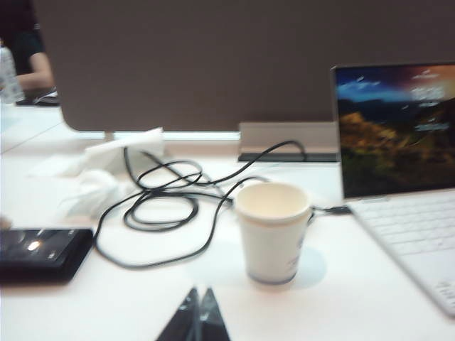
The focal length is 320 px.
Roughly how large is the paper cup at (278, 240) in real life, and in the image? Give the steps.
Real span ≈ 10.1 cm
Edge pixels: (267, 181), (287, 281)
Span in pixels = √((287 − 267)² + (281 − 181)²) = 102 px
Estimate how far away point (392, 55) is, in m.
0.642
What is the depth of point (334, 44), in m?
0.642
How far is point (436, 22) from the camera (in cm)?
61.1
